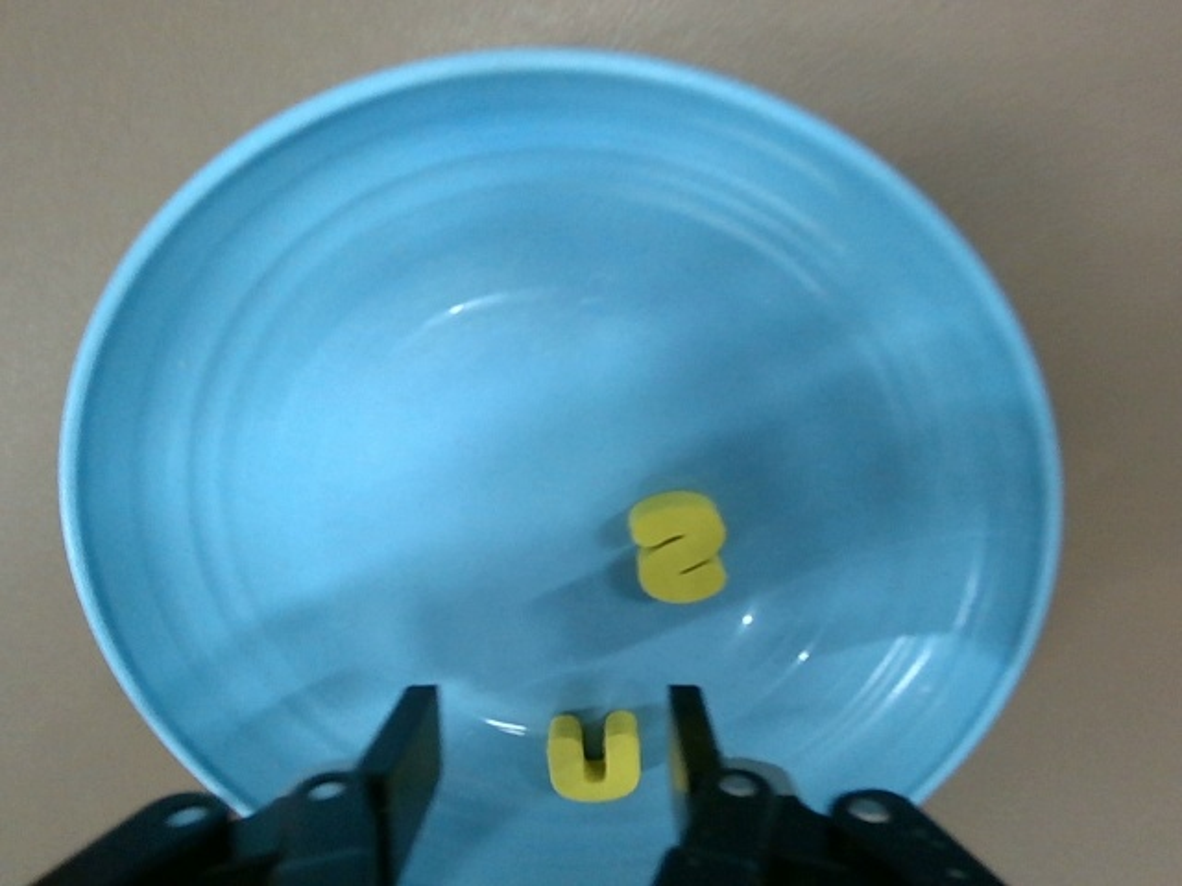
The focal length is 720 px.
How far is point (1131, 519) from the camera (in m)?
0.164
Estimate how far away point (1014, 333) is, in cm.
12.3
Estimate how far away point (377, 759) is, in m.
0.126
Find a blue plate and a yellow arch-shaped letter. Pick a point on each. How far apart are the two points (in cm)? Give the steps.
Blue plate: at (279, 370), depth ≈ 14.6 cm
Yellow arch-shaped letter: at (595, 755), depth ≈ 18.3 cm
Offset in the image plane ≈ 11.5 cm
Depth offset = 18.3 - 14.6 = 3.7 cm
Distance = √(offset in the image plane² + depth offset²) = √(11.5² + 3.7²) = 12.1 cm
